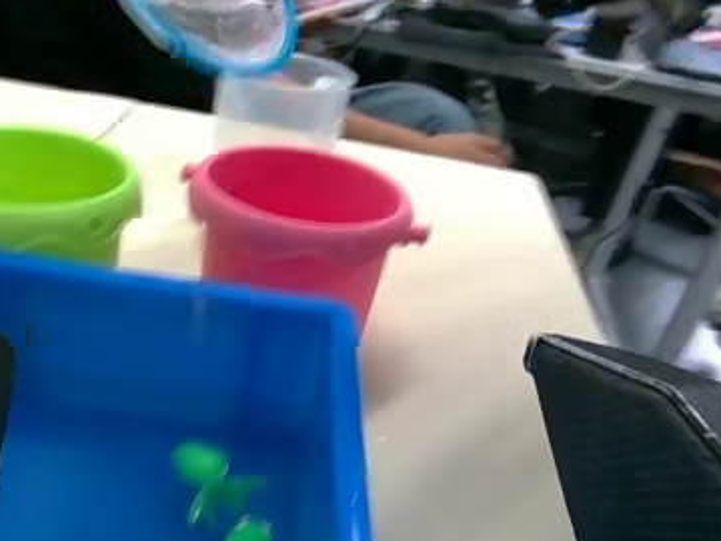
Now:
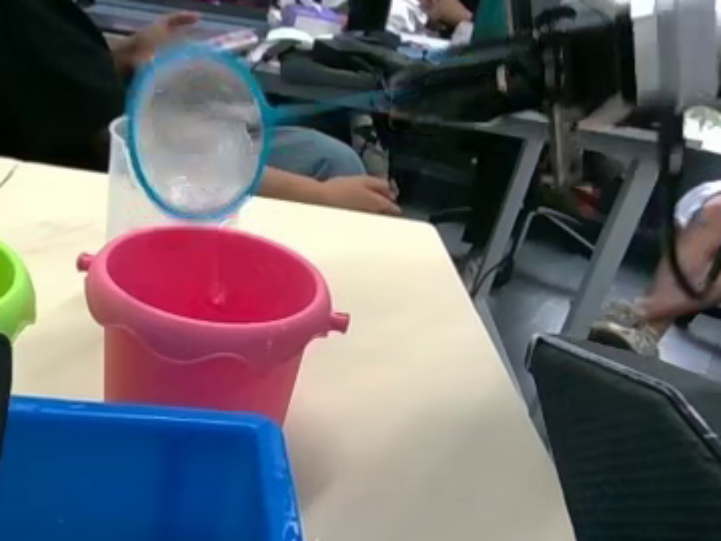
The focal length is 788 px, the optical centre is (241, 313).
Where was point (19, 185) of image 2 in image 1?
[139, 119]
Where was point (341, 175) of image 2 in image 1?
[451, 132]
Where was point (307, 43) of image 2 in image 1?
[423, 2]
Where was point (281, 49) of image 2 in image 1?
[397, 8]
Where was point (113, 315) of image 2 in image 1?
[211, 213]
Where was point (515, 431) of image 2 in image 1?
hidden
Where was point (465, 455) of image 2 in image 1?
hidden
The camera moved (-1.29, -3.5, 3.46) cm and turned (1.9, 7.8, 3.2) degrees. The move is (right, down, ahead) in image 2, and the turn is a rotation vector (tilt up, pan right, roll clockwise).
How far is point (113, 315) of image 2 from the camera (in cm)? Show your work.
Match in image 1: (211, 213)
Lens distortion: small
With the camera's turn undone = (211, 213) rotated by (-1.9, -7.8, -3.2) degrees = (98, 243)
Shift in y = 243 - 315 = -72 px
Pixels from centre = 243 - 313 = -70 px
Depth = (focal length × move down - pixels from centre × move ahead) / shift = (788 × (-3.5) - (-70) × 3.46) / (-72) = (-2758 - (-242.2)) / (-72) = -2515.8 / (-72) = 34.9 cm
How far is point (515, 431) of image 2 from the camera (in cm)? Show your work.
Match in image 1: hidden, so can't triangulate
Estimated depth ≈ 46.6 cm
